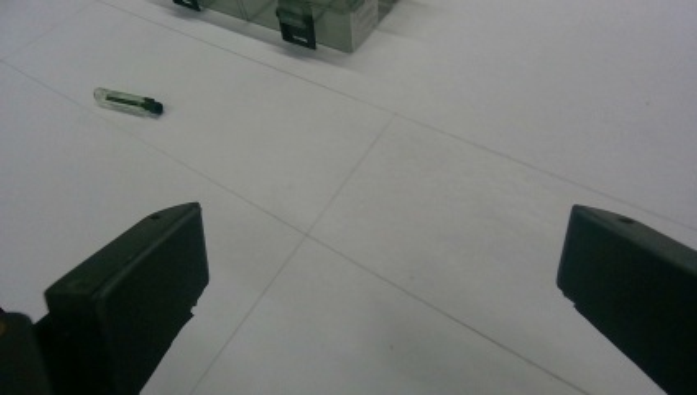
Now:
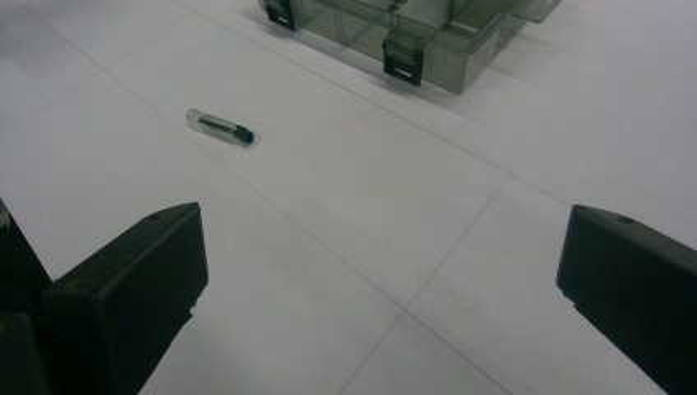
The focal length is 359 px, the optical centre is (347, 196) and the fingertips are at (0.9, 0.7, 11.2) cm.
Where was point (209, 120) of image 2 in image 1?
[117, 97]
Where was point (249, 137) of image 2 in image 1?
[158, 108]
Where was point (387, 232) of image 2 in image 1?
[288, 174]
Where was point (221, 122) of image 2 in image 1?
[129, 97]
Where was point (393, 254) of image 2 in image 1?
[295, 191]
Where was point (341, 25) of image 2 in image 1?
[242, 3]
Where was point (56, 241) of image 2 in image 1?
out of view
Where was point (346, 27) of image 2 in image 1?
[247, 4]
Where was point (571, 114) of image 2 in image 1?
[445, 61]
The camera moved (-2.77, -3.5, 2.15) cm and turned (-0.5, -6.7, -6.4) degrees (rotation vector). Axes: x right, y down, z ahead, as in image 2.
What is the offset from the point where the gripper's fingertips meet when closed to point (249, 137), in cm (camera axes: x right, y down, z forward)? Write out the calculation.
In image 1: (158, 108)
Lens distortion: small
Without the rotation = (158, 108) rotated by (0.5, 6.7, 6.4) degrees = (219, 92)
Shift in y = 92 - 137 = -45 px
Pixels from centre = 92 - 196 = -104 px
Depth = (focal length * move down - pixels from centre * move ahead) / shift = (359 * (-3.5) - (-104) * 2.15) / (-45) = (-1256.5 - (-223.6)) / (-45) = -1032.9 / (-45) = 23.0 cm
Right of the camera = (x - centre x) * depth / focal length = (249 - 347) * 23.0 / 359 = -6.3 cm
Down from the camera = (y - centre y) * depth / focal length = (137 - 196) * 23.0 / 359 = -3.8 cm
From the fingertips = (right, down, depth) - fingertips = (-6.3, -3.8, 23.0) - (0.9, 0.7, 11.2) = (-7.2, -4.5, 11.8) cm
Between the fingers? no
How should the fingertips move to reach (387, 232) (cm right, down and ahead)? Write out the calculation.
In image 1: (288, 174)
Lens distortion: small
Without the rotation = (288, 174) rotated by (0.5, 6.7, 6.4) degrees = (333, 167)
Shift in y = 167 - 232 = -65 px
Pixels from centre = 167 - 196 = -29 px
Depth = (focal length * move down - pixels from centre * move ahead) / shift = (359 * (-3.5) - (-29) * 2.15) / (-65) = (-1256.5 - (-62.35)) / (-65) = -1194.15 / (-65) = 18.4 cm
Right of the camera = (x - centre x) * depth / focal length = (387 - 347) * 18.4 / 359 = 2.1 cm
Down from the camera = (y - centre y) * depth / focal length = (232 - 196) * 18.4 / 359 = 1.8 cm
From the fingertips = (right, down, depth) - fingertips = (2.1, 1.8, 18.4) - (0.9, 0.7, 11.2) = (1.2, 1.1, 7.2) cm
Between the fingers? no
